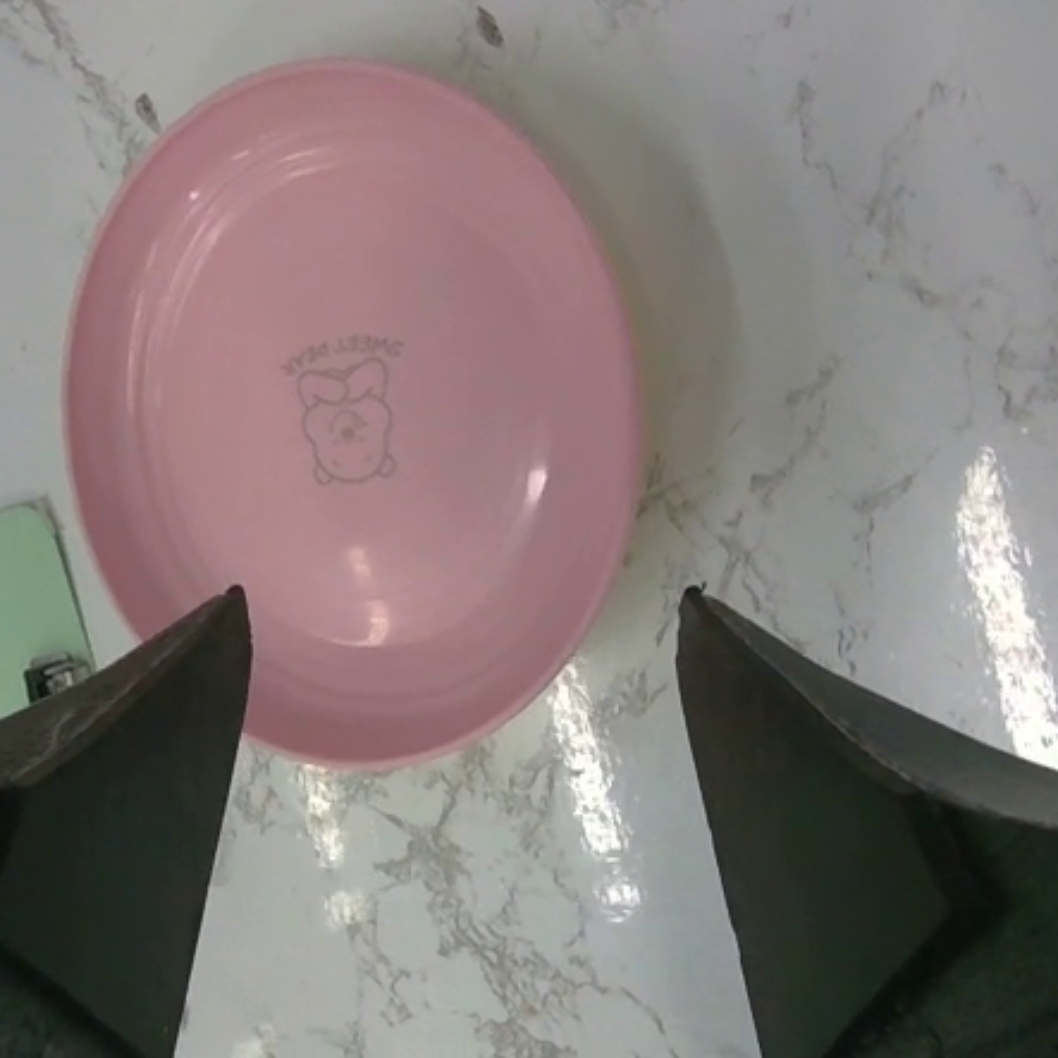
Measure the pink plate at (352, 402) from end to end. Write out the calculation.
Physical size ≈ 19.5 cm
Endpoints: (294, 65), (410, 760)
Size in pixels = √((410 − 294)² + (760 − 65)²) = 705 px
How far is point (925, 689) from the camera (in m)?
0.240
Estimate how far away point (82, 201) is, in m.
0.337
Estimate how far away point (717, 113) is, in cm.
24.6
